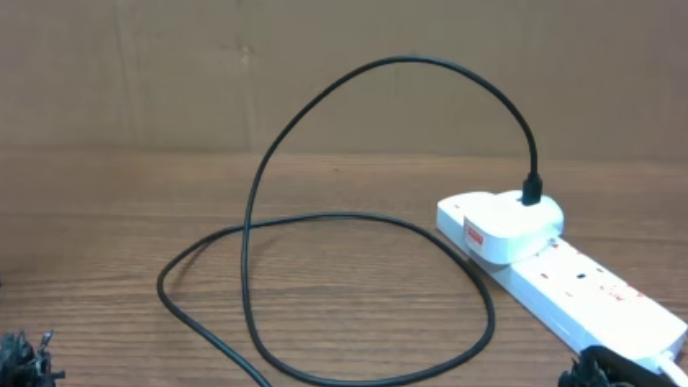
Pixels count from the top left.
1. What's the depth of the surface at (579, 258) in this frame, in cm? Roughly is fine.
Around 39 centimetres.
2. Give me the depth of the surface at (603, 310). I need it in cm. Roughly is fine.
Around 34 centimetres.
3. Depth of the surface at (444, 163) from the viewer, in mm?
Around 604 millimetres.
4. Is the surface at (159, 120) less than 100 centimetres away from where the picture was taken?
Yes.
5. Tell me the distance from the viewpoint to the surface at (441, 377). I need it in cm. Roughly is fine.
Around 33 centimetres.
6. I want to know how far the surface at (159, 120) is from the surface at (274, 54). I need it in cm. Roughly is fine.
Around 17 centimetres.
